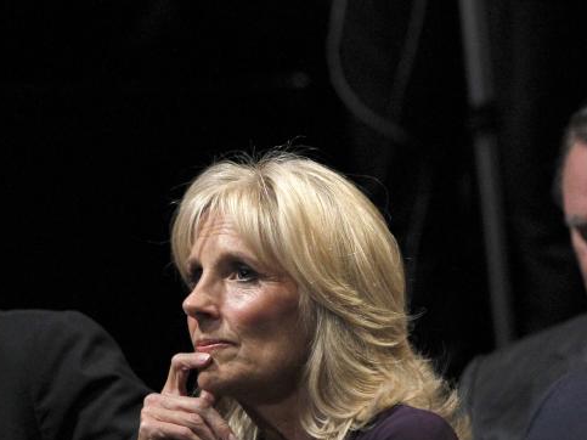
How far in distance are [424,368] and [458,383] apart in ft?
7.92

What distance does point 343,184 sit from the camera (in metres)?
5.83

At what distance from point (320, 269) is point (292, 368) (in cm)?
17

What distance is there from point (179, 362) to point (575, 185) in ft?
6.64

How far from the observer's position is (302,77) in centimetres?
837

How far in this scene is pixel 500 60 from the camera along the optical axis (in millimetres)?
8153

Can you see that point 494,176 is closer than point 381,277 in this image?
No

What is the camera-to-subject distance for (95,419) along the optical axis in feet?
21.2

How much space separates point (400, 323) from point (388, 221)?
2397mm

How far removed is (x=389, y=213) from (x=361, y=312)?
104 inches

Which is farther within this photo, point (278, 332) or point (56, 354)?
point (56, 354)

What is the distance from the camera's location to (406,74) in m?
8.33

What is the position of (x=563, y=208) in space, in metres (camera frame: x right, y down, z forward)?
(0.61, -0.03, 7.79)

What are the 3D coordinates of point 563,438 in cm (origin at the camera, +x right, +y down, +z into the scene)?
(43, 35, 546)

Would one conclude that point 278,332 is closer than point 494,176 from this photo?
Yes

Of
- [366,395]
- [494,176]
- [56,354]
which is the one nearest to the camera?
[366,395]

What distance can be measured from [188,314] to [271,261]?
0.17m

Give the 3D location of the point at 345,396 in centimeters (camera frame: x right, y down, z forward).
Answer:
(8, 29, 558)

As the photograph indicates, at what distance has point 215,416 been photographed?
5.76 meters

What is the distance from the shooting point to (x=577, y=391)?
560 centimetres

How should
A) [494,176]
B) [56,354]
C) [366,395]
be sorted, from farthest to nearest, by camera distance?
[494,176] > [56,354] > [366,395]

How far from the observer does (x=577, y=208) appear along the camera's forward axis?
24.6 feet

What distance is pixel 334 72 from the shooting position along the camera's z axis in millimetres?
8281
